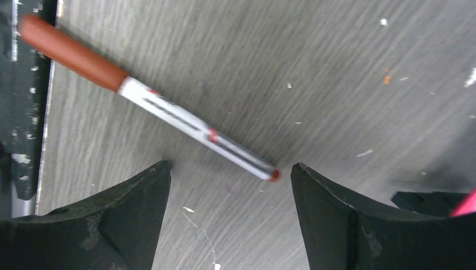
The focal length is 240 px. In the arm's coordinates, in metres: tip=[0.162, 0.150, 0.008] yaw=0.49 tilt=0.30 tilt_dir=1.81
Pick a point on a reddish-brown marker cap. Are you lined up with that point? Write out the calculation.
Reddish-brown marker cap: pixel (58, 46)
Spot straight below the gripper: (229, 163)
Error right in the picture ≈ -0.070 m
Error up in the picture ≈ 0.075 m
Picture right, in the arm's axes = (cos(yaw), sin(yaw)) = (cos(0.49), sin(0.49)) = (0.882, 0.471)
Picture up, in the arm's axes = (-sin(yaw), cos(yaw)) = (-0.471, 0.882)
Move = error right × picture right + error up × picture up = -0.070 × (0.882, 0.471) + 0.075 × (-0.471, 0.882) = (-0.097, 0.033) m
Goal = tip + move = (0.162, 0.150) + (-0.097, 0.033) = (0.065, 0.183) m
Distance to move = √((-0.097)² + 0.033²) = 0.102 m
Lined up (within 0.02 m)? 0.102 ≥ 0.02, so no
